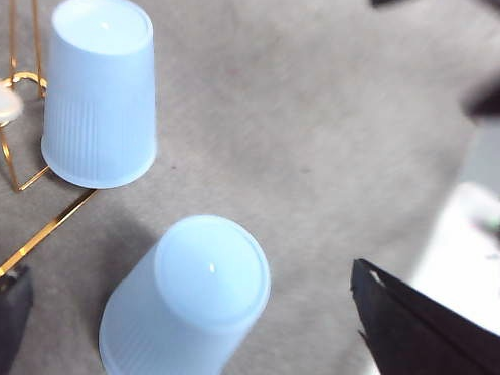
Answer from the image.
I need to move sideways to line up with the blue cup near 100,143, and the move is 0.061 m left.
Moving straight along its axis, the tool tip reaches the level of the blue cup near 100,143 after 0.175 m.
